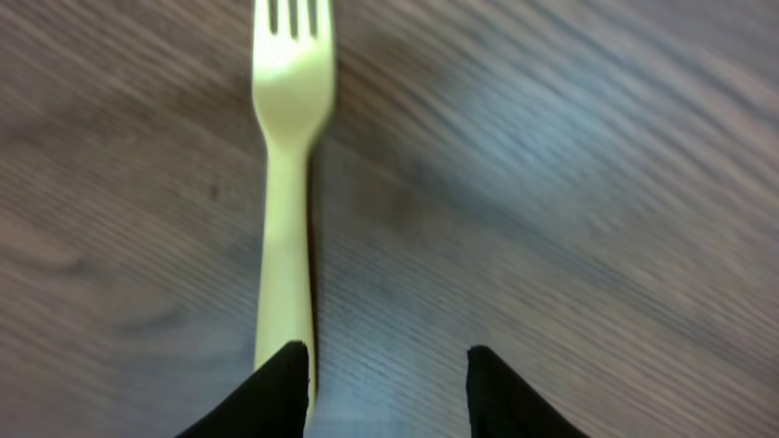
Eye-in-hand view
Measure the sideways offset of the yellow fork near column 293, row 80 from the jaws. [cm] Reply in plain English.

The side offset from the fingertips to the yellow fork near column 293, row 80 works out to 3.0 centimeters left.

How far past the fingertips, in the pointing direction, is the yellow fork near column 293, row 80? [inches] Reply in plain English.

The axial distance from the jaws to the yellow fork near column 293, row 80 is 2.4 inches.

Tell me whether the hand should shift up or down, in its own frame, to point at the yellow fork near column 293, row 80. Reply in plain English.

For pointing at the yellow fork near column 293, row 80, the required vertical shift in the tool frame is up.

